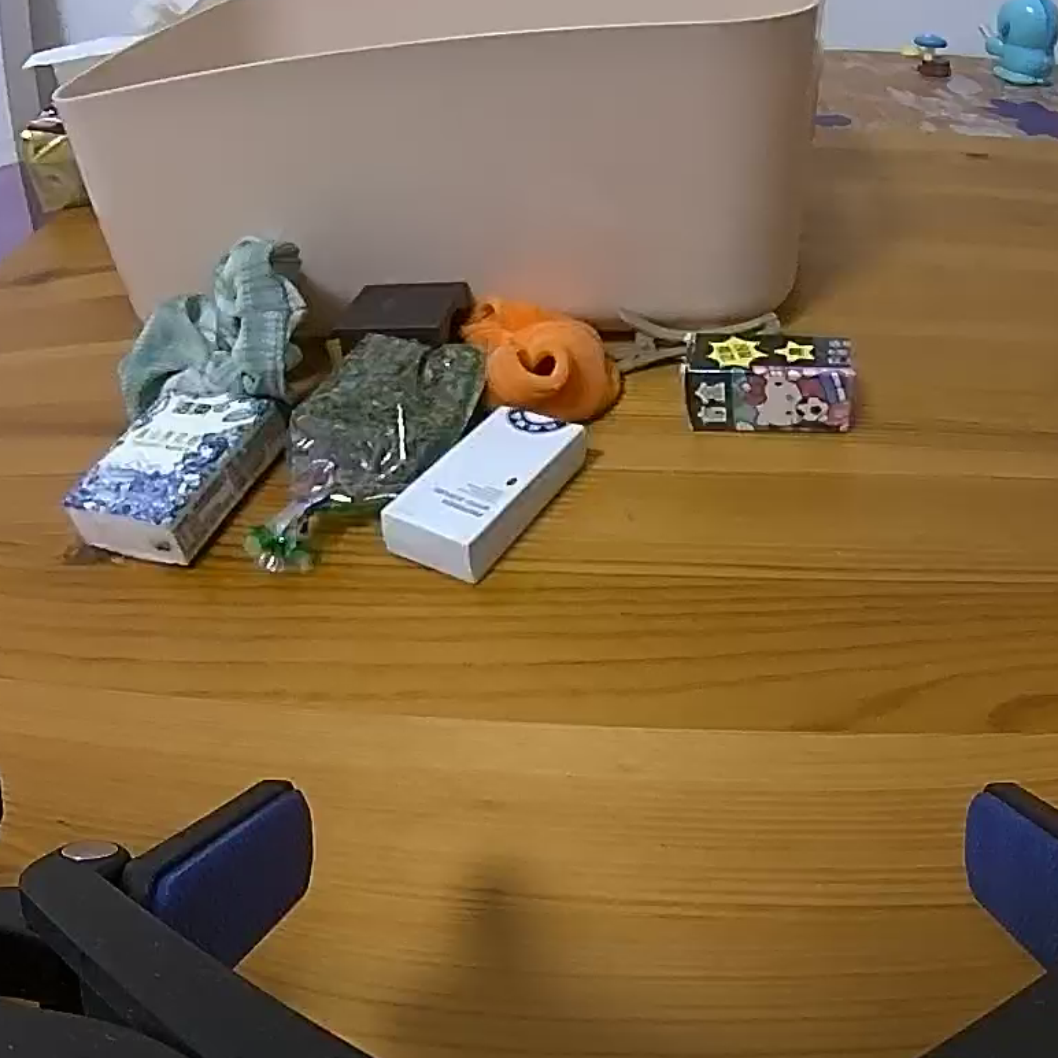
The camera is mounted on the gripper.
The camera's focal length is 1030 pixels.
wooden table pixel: <935, 636>
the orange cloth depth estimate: 31.8cm
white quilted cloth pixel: not found
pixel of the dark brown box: <403, 314>
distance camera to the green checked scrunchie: 32.9cm
